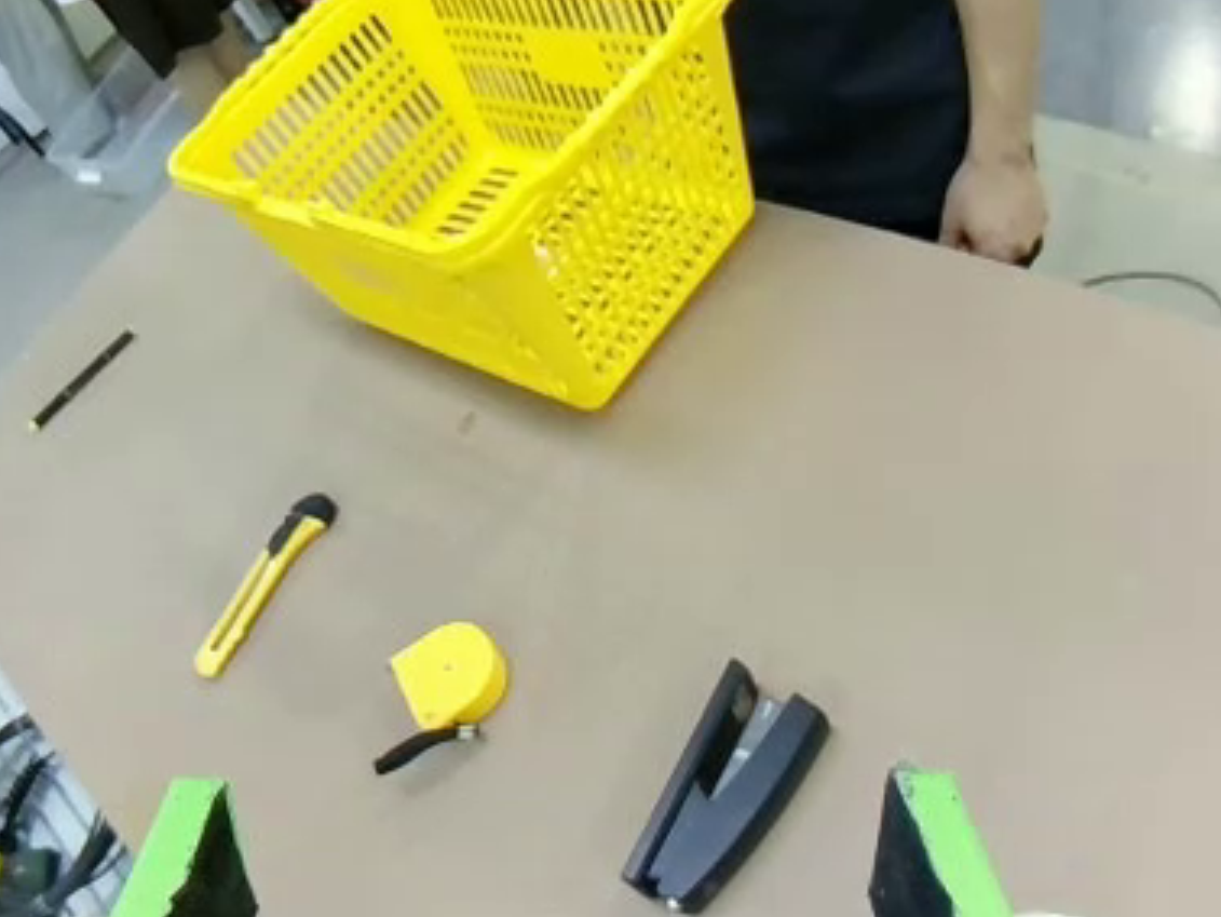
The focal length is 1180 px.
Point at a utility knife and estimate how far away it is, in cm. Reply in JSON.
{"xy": [260, 581], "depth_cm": 76.4}
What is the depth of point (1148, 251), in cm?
174.3
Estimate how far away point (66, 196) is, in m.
3.564
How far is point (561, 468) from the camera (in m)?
0.726
